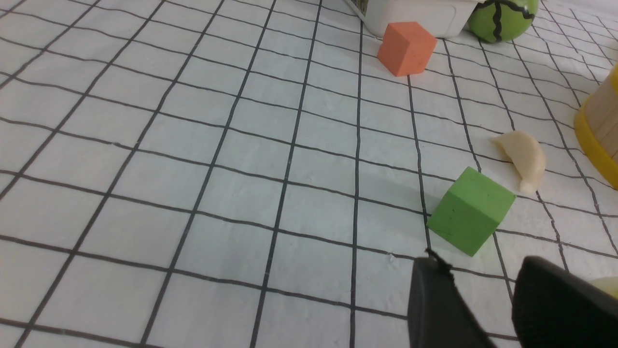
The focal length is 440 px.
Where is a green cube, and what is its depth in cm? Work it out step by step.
Location: (473, 208)
Edge pixels: (449, 242), (492, 180)
Span in the image = sqrt((492 - 449)^2 + (242 - 180)^2) = 75 px
Physical span ≈ 4.8 cm
Distance = focal length * physical span / span in the image = 440 * 4.8 / 75 = 28.2 cm
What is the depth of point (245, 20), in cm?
43.8
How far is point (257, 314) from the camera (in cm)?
22.1
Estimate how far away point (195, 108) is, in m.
0.323
